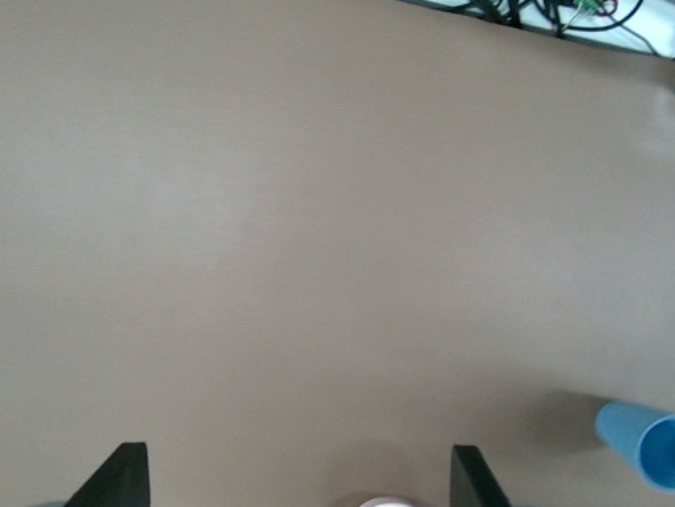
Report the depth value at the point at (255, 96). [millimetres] 634mm
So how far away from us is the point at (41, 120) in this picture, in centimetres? 62.5cm
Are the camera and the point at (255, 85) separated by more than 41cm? yes
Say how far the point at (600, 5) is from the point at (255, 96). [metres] 0.431m
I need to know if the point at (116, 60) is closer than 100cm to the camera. yes
